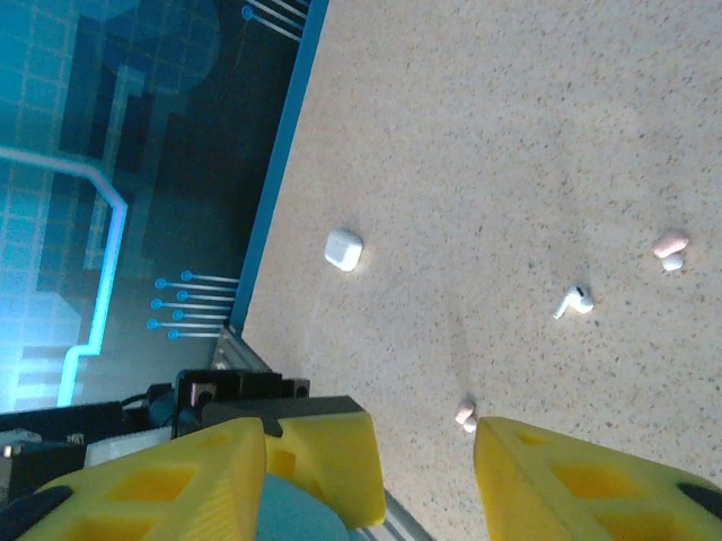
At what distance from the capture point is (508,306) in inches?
15.47

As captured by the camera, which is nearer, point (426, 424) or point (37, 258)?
point (426, 424)

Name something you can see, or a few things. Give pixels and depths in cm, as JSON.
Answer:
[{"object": "white case", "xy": [343, 250], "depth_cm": 54.3}, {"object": "white stemmed earbud", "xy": [574, 301], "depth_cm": 33.9}]

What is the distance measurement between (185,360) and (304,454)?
2.455 ft

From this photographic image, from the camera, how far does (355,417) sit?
0.486ft

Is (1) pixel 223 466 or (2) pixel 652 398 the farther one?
(2) pixel 652 398

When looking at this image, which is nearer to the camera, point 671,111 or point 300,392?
point 300,392

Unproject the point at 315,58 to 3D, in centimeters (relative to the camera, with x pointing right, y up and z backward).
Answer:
(-7.3, 33.7, -68.1)

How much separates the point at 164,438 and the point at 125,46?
614 mm

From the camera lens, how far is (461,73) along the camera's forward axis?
45.9cm

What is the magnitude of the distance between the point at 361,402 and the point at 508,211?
0.28 meters

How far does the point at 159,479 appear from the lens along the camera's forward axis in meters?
0.07

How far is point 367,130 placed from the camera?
1.858 ft

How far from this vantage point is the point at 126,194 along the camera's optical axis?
658 millimetres

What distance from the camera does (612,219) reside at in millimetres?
335

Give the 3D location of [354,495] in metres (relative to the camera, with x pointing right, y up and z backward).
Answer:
(-0.002, -0.065, -0.129)

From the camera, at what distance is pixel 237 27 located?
2.208 ft

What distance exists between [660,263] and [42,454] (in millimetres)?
362
